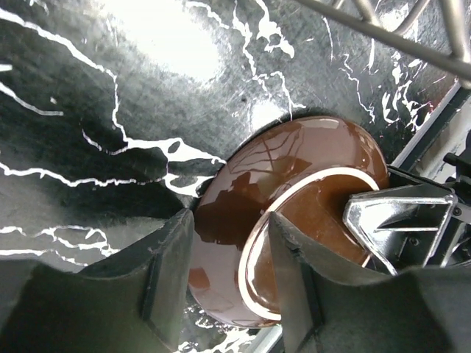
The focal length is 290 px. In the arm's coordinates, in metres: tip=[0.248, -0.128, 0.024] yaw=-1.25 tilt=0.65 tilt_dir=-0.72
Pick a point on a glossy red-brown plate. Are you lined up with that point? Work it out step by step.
Glossy red-brown plate: pixel (299, 170)
Going straight down, the gripper lands at: (232, 216)
Error right in the image ~ 0.034 m
Error up in the image ~ 0.021 m
Image right, in the arm's axes = (cos(yaw), sin(yaw)) = (cos(-1.25), sin(-1.25)) = (0.315, -0.949)
Image up, in the arm's axes = (-sin(yaw), cos(yaw)) = (0.949, 0.315)
Move = error right * image right + error up * image up = 0.034 * (0.315, -0.949) + 0.021 * (0.949, 0.315) = (0.031, -0.026) m
New position = tip + move = (0.248, -0.128) + (0.031, -0.026) = (0.279, -0.154) m
Length of the move = sqrt(0.031**2 + (-0.026)**2) = 0.040 m
Lined up (within 0.02 m)? 0.040 >= 0.02, so no
